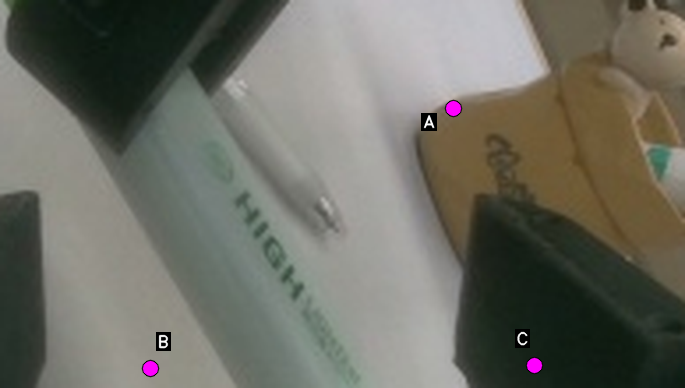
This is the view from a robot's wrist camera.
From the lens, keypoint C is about 9 centimetres away.
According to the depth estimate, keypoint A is 32 centimetres from the camera.
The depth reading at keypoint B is 17 centimetres.
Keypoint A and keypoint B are 19 centimetres apart.
